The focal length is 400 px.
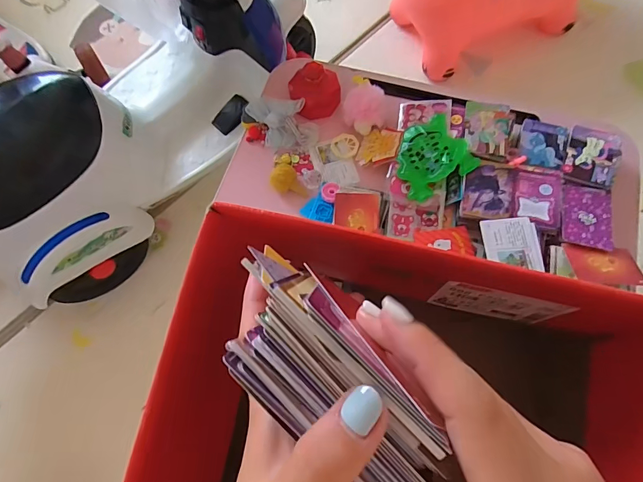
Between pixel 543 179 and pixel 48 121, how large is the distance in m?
0.729

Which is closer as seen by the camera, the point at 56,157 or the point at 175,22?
the point at 56,157

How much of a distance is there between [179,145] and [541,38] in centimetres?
93.4

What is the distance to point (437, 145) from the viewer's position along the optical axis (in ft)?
1.857

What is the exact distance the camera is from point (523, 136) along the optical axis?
589 millimetres

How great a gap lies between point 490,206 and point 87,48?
0.941 m

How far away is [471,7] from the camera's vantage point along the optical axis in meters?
0.825

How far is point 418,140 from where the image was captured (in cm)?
57.7

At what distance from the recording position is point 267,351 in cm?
14.9

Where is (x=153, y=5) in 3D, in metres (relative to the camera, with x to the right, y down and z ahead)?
(-0.291, -0.407, 0.679)

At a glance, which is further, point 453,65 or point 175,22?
point 453,65

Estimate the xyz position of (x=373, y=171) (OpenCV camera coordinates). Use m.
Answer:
(0.077, -0.103, 0.590)

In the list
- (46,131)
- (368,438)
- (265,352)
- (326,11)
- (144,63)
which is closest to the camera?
(368,438)

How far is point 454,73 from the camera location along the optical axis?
3.114 feet

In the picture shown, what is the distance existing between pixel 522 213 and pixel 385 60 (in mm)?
661

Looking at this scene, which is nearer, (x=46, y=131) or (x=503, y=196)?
(x=503, y=196)

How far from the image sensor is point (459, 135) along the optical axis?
1.905ft

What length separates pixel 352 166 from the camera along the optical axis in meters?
0.606

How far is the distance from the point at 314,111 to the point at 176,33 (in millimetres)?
345

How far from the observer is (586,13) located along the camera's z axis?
38.09 inches

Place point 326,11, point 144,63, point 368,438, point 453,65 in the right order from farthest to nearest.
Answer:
point 326,11 > point 453,65 > point 144,63 > point 368,438

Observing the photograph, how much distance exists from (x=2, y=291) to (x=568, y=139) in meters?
1.052

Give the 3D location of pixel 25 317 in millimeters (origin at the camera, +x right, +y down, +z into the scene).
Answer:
(-601, 156, 790)
